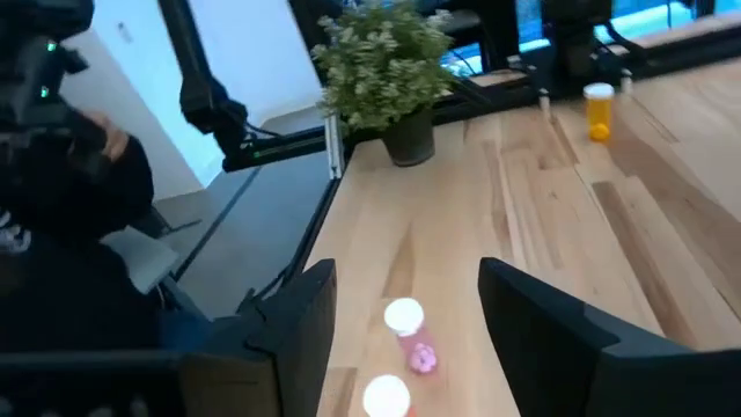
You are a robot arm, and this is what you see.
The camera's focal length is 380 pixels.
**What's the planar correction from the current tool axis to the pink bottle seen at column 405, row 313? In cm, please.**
Right 0.8cm, then down 10.1cm.

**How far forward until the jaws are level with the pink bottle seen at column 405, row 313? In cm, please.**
About 11.8cm.

